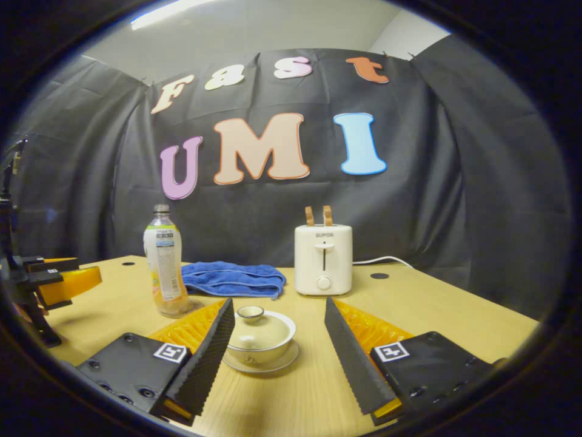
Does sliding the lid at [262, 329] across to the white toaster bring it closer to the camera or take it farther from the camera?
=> Farther.
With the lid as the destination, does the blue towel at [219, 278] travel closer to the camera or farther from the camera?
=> Closer.
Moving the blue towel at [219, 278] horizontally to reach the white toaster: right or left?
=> Right.
